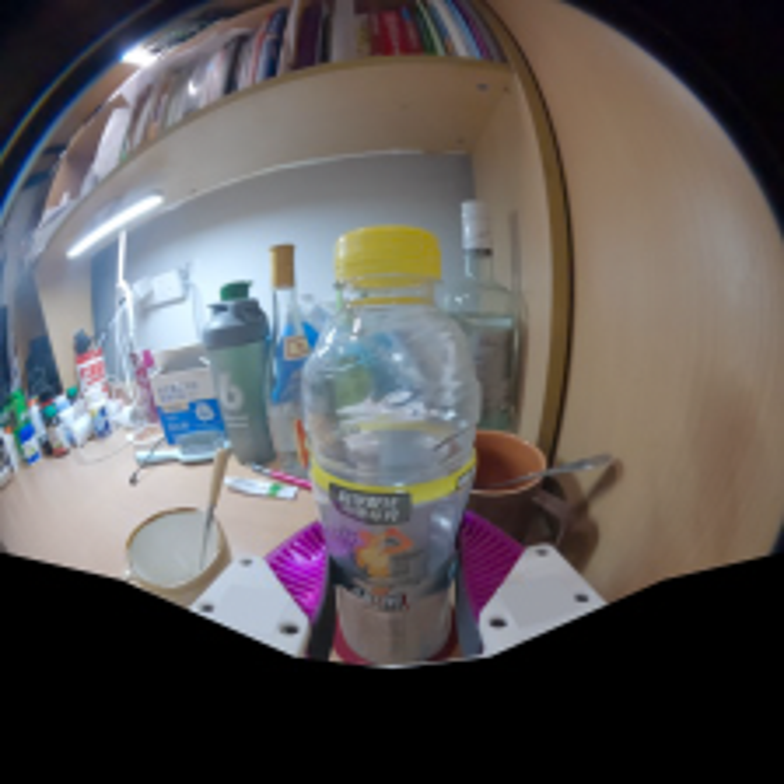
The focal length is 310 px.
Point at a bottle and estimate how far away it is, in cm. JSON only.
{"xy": [390, 386], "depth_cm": 7.8}
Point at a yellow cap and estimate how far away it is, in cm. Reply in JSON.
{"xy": [407, 246], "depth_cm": 8.1}
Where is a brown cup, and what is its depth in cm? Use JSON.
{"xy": [516, 509], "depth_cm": 20.2}
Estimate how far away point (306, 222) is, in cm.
55.0
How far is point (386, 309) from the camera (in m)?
0.09
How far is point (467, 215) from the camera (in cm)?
28.0
